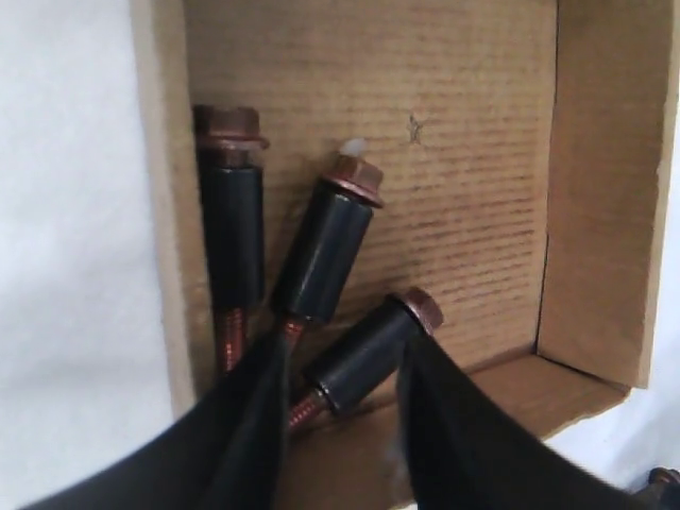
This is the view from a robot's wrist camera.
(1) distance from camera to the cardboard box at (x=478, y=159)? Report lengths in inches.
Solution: About 7.3 in.
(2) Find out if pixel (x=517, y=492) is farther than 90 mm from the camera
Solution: nope
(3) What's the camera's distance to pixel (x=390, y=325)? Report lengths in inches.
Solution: Roughly 6.4 in.
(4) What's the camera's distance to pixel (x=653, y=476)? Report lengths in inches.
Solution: It's 11.5 in away.
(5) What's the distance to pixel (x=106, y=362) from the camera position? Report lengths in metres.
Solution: 0.134 m, roughly.
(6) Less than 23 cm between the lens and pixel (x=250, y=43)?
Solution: yep
